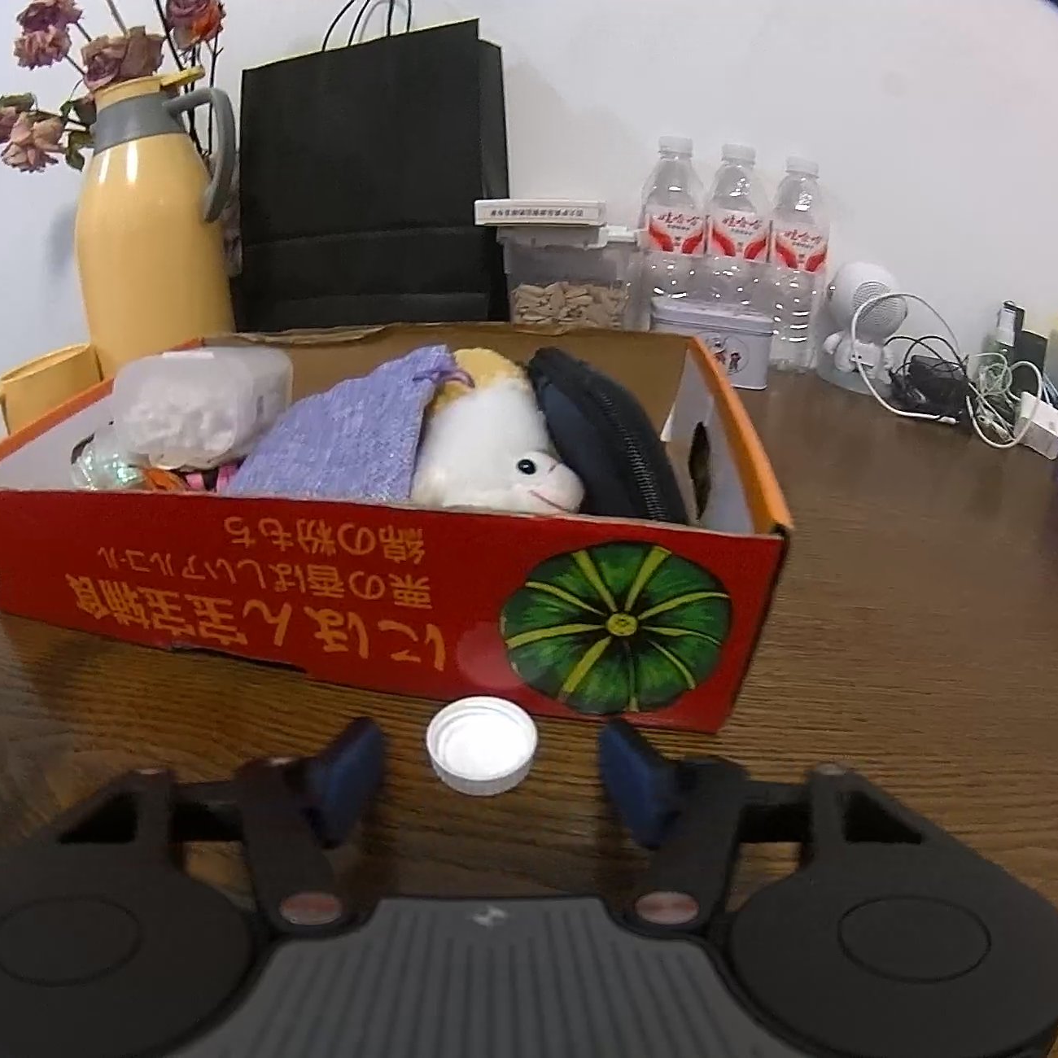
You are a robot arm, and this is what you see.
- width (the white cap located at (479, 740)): 3 centimetres
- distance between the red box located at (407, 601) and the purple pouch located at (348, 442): 11 centimetres
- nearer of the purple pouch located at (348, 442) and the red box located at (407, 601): The red box
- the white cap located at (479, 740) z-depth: 16 centimetres
